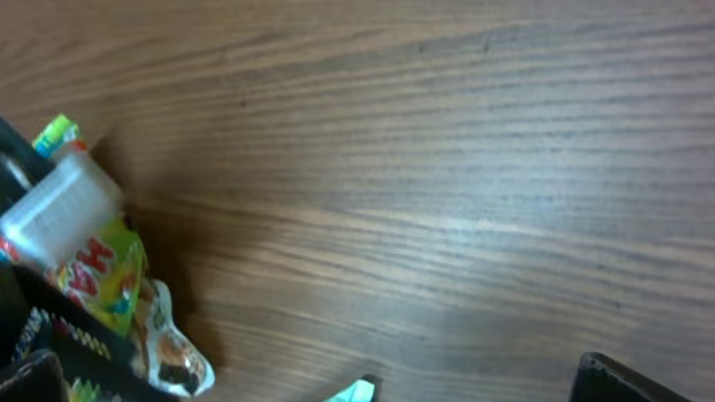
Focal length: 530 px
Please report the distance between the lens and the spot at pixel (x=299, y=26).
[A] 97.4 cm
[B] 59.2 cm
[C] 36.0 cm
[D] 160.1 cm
[C]
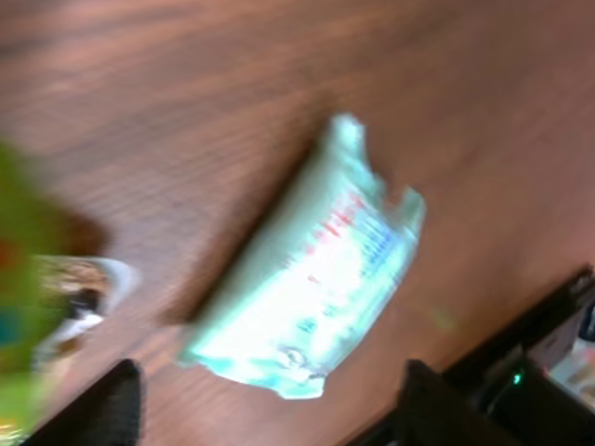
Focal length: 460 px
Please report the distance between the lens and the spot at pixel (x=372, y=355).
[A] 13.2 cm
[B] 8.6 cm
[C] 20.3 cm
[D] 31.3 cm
[D]
